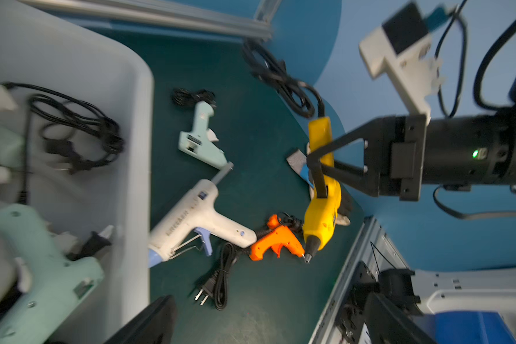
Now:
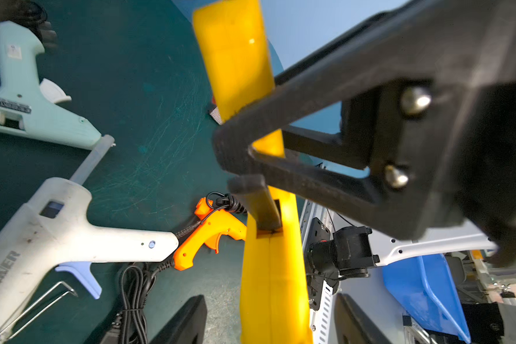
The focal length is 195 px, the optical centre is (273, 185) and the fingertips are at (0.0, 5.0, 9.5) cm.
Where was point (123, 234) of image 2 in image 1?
[229, 221]
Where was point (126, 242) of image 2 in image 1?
[229, 226]
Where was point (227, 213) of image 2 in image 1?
[289, 230]
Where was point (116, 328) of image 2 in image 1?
[214, 278]
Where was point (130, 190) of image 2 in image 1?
[234, 198]
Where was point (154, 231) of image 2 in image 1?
[244, 226]
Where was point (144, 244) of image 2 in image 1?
[238, 231]
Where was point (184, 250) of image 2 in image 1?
[259, 245]
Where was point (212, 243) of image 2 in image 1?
[276, 249]
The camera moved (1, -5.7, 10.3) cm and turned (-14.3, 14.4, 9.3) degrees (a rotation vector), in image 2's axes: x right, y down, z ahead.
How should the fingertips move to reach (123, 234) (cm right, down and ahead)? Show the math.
Same point in image 1: (229, 221)
Lens distortion: small
Without the rotation = (229, 221) rotated by (14.3, -14.4, -9.3) degrees = (178, 184)
Parallax in x = 178 - 123 = 55 px
Pixels from centre = 178 - 273 = -95 px
Depth = (focal length × move right - pixels from centre × move ahead) / parallax = (195 × 1 - (-95) × 10.3) / 55 = (195 - (-978.5)) / 55 = 1173.5 / 55 = 21.3 cm
Right of the camera ≈ -16.4 cm
Down from the camera ≈ 5.0 cm
Offset = (right, down, depth) - fingertips = (-16.4, 5.0, 21.3) - (0.0, 5.0, 9.5) = (-16.4, 0.0, 11.8) cm
Would the fingertips close on that exact spot? no
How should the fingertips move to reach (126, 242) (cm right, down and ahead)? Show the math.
Same point in image 1: (229, 226)
Lens distortion: small
Without the rotation = (229, 226) rotated by (14.3, -14.4, -9.3) degrees = (179, 189)
Parallax in x = 179 - 126 = 53 px
Pixels from centre = 179 - 273 = -94 px
Depth = (focal length × move right - pixels from centre × move ahead) / parallax = (195 × 1 - (-94) × 10.3) / 53 = (195 - (-968.2)) / 53 = 1163.2 / 53 = 21.9 cm
Right of the camera ≈ -16.5 cm
Down from the camera ≈ 5.9 cm
Offset = (right, down, depth) - fingertips = (-16.5, 5.9, 21.9) - (0.0, 5.0, 9.5) = (-16.5, 0.9, 12.4) cm
Would the fingertips close on that exact spot? no
